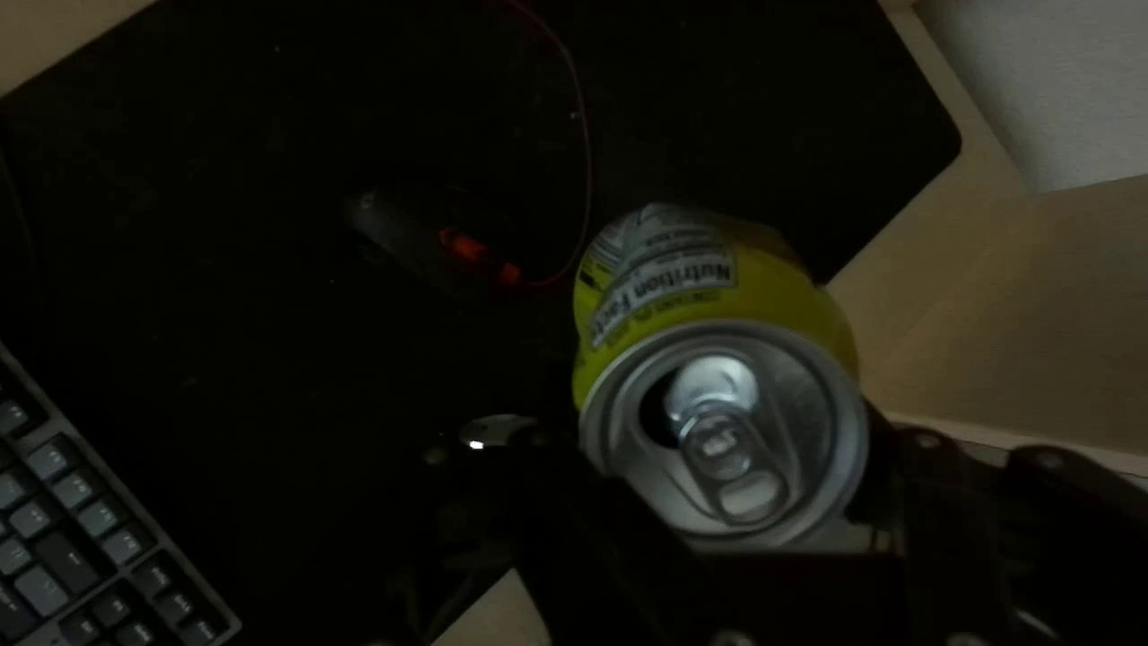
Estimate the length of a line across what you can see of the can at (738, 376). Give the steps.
Real size ≈ 5.7 cm
Endpoints: (573, 376), (855, 376)
Size in the image = 855 - 573 = 282 px
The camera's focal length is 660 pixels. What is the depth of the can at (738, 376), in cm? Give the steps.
Distance from the camera = focal length * real size / size in the image = 660 * 5.7 / 282 = 13.3 cm
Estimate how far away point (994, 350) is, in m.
0.43
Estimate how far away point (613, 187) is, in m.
0.45
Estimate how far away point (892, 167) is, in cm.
50.2
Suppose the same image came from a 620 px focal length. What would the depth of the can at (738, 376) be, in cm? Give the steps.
Distance from the camera = focal length * real size / size in the image = 620 * 5.7 / 282 = 12.5 cm
